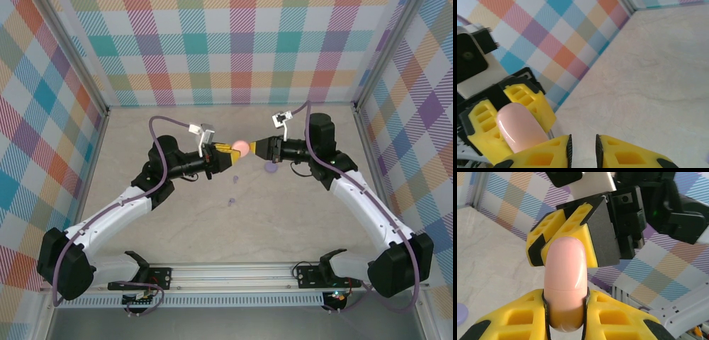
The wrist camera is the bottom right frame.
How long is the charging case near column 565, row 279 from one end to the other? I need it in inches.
Looks like 1.7 inches.

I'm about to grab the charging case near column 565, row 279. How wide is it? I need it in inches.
Best guess: 0.8 inches.

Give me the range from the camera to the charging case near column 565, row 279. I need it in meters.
Roughly 0.074 meters from the viewpoint.

